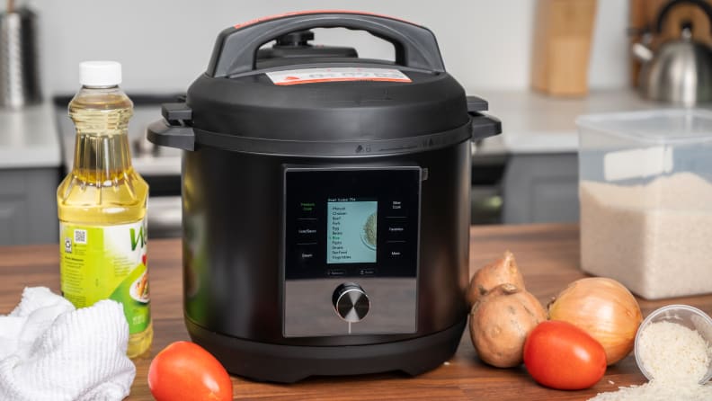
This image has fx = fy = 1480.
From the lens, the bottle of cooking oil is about 1.34 meters away.
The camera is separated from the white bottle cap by 1.29 meters.
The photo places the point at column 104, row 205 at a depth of 1.34 meters.
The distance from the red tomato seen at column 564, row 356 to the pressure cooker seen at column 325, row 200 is 0.25 meters.
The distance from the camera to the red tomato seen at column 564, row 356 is 1.29 meters.
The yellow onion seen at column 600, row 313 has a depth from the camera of 1.34 meters.
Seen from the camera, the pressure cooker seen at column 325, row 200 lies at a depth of 1.27 meters.
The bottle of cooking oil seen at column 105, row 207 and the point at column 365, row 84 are 0.26 meters apart.
